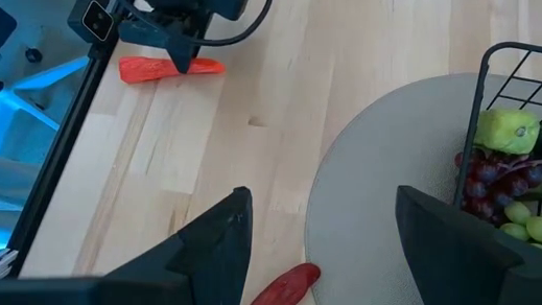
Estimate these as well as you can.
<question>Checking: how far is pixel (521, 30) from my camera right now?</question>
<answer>Approximately 399 millimeters</answer>
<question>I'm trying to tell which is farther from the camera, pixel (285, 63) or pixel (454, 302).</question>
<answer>Pixel (285, 63)</answer>
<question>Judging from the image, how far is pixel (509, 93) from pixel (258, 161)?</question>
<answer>Approximately 304 millimeters</answer>
